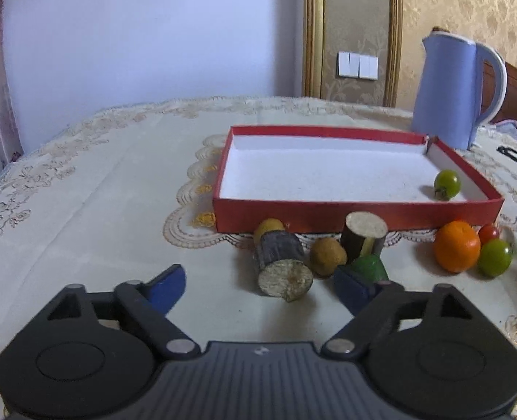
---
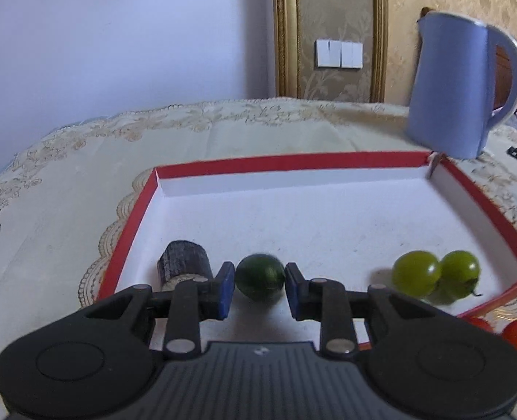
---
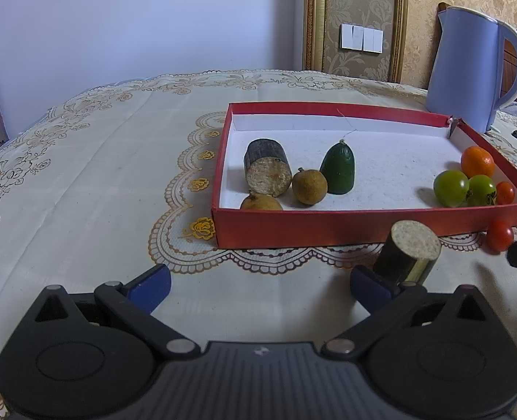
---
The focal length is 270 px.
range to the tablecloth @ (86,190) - 22cm
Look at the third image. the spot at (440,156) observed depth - 27cm
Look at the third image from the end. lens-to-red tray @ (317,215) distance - 21cm
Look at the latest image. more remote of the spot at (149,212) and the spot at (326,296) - The spot at (149,212)
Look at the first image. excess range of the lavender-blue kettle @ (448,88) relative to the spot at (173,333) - 31cm
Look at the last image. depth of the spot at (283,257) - 16cm
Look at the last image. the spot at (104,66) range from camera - 72cm
